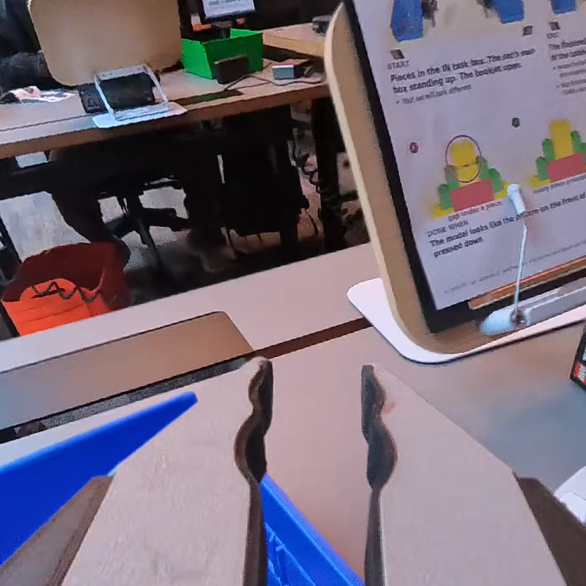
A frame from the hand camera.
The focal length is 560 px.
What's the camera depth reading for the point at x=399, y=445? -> roughly 0.097 m
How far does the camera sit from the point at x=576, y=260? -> roughly 0.424 m
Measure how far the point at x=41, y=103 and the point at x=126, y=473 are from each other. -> roughly 2.075 m
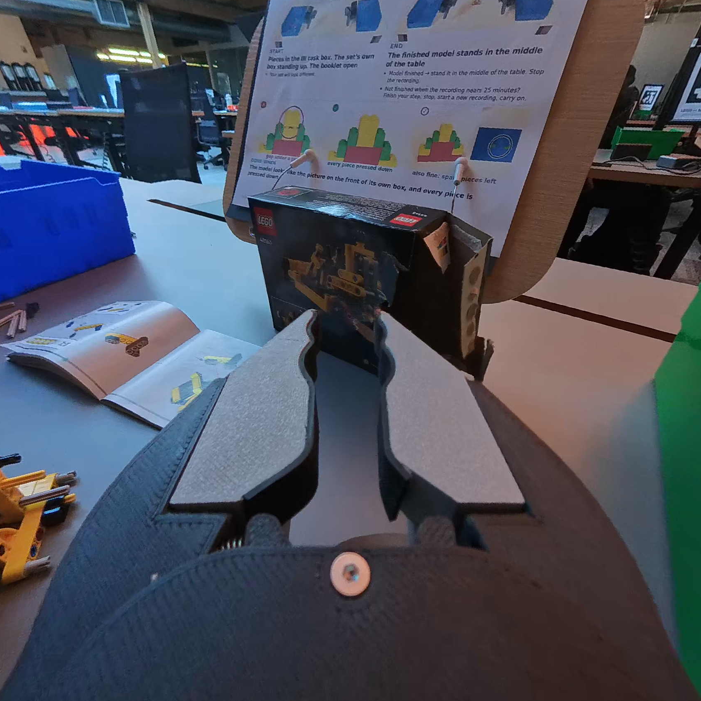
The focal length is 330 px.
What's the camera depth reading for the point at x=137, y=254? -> roughly 0.470 m
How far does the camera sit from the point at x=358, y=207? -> roughly 0.213 m
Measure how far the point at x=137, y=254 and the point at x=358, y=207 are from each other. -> roughly 0.404 m
